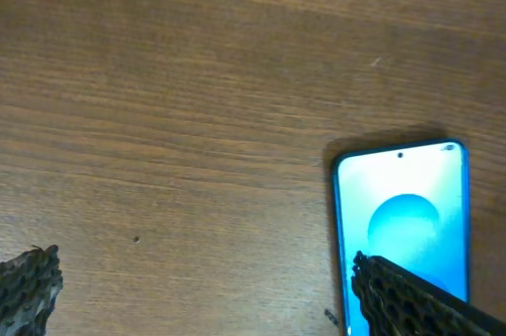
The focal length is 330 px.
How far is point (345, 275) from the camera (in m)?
0.192
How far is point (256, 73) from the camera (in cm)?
17.9
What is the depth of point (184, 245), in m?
0.189
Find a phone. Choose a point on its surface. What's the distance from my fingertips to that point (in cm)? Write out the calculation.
Where the fingertips would meet: pixel (210, 271), depth ≈ 9.5 cm
Phone: pixel (399, 183), depth ≈ 18.3 cm
Ahead = object depth − fingertip depth = 18.3 − 9.5 = 8.8 cm
Right of the fingertips ≈ 10.6 cm
Down from the fingertips ≈ -1.8 cm
Straight-line distance = √(ahead² + right² + down²) = √(8.8² + 10.6² + (-1.8)²) = 13.9 cm
